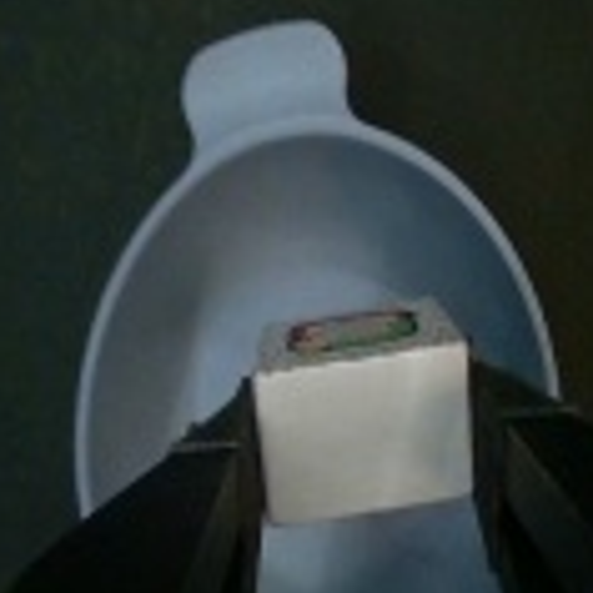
Operator: Calculate the distance from point <530, 113> to point <545, 248>. (in m)
Robot: 0.031 meters.
Operator: Has point <52, 17> got more than 0.1 meters of space between it and the camera? Yes or no?
Robot: Yes.
Operator: Give me the depth of point <575, 42>. (in m)
Robot: 0.232 meters.
Operator: what is distance of point <530, 113> to the camera
(in m)
Robot: 0.234 meters.
